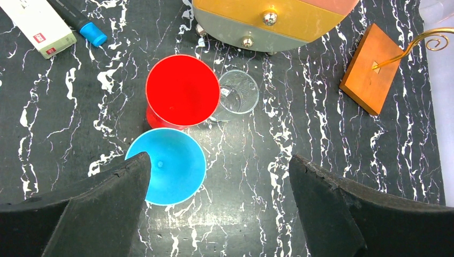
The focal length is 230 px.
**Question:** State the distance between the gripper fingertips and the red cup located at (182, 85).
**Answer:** Around 18.4 centimeters to the red cup located at (182, 85).

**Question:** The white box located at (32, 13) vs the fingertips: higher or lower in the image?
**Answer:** The white box located at (32, 13) is higher in the image.

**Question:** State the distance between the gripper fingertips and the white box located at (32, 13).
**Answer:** Around 38.2 centimeters to the white box located at (32, 13).

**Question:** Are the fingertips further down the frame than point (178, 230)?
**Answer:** No.

